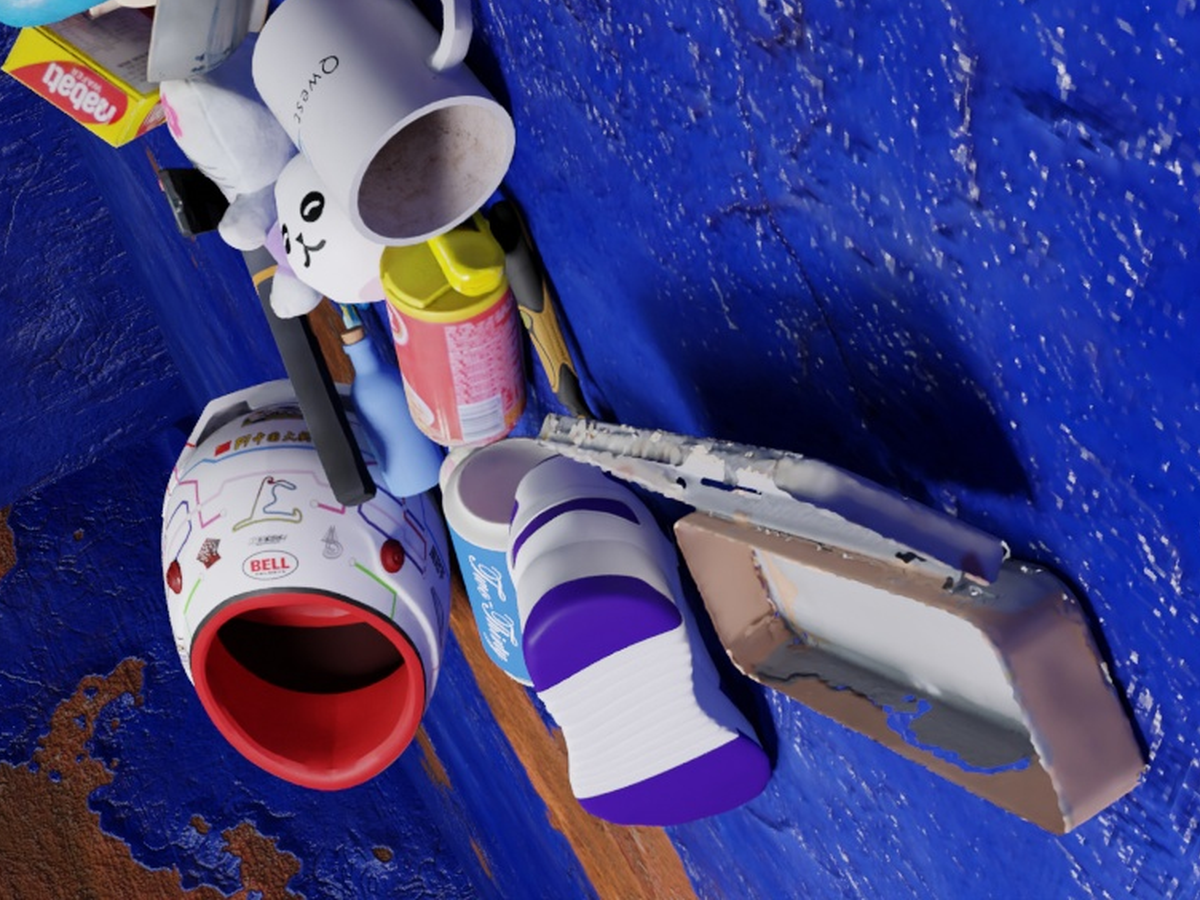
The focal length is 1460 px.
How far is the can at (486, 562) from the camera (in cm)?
82.0
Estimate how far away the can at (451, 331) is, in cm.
76.0
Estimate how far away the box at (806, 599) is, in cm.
49.8
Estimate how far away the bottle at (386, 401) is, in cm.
109.1
